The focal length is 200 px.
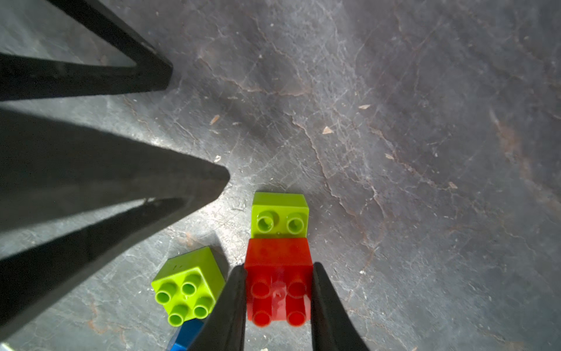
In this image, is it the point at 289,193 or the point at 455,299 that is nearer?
the point at 289,193

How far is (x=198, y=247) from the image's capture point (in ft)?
0.438

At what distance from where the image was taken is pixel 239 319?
84mm

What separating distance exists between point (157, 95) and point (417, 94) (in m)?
0.148

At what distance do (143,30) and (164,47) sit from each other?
0.012 metres

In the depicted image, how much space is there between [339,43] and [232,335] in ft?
0.447

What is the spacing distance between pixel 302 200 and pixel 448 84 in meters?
0.104

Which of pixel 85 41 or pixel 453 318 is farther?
pixel 453 318

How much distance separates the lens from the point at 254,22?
4.08 inches

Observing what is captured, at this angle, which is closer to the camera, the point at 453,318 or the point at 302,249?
the point at 302,249

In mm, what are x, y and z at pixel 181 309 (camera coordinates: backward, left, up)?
(-119, 57, -78)

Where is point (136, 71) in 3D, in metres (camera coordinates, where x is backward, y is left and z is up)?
(-0.098, 0.070, 0.046)

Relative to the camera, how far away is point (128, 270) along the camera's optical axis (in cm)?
13.6

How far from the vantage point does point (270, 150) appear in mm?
119

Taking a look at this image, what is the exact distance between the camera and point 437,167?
12.4 centimetres

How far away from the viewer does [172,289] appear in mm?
115

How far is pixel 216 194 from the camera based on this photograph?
3.05 inches
